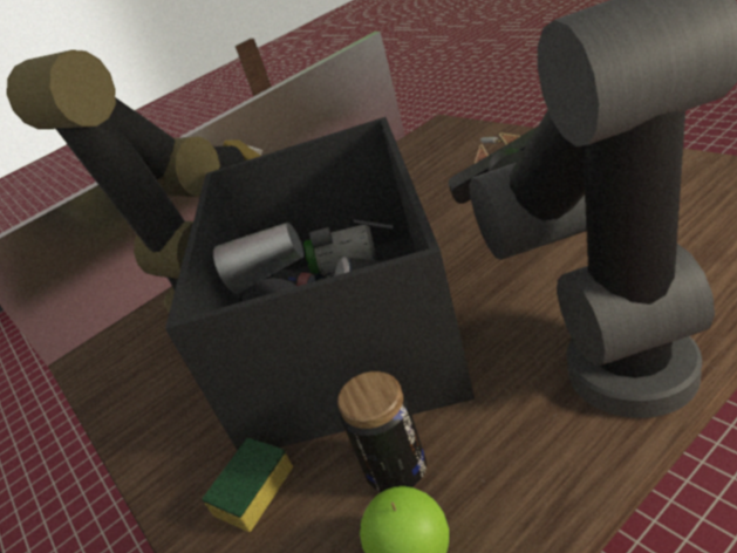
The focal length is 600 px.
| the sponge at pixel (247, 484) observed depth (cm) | 67 |
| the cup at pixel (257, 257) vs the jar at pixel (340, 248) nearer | cup |
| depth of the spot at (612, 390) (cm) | 66 |
